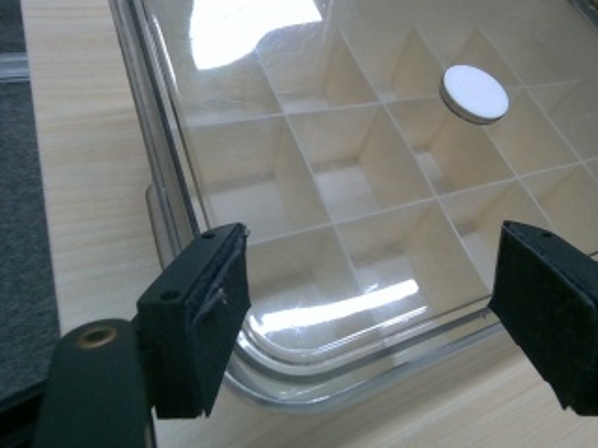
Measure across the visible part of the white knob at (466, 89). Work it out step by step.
Real size ≈ 3.5 cm
Edges: (444, 73), (502, 116)
Size in pixels = √((502 - 444)² + (116 - 73)²) = 72 px
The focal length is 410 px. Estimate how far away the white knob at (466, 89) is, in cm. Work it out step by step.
Distance = focal length × real size / size in pixels = 410 × 3.5 / 72 = 19.9 cm
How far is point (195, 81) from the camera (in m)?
0.204
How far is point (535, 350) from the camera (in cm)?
8.3
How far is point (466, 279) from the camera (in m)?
0.192
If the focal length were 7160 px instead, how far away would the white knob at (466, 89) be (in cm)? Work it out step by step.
Distance = focal length × real size / size in pixels = 7160 × 3.5 / 72 = 348.1 cm
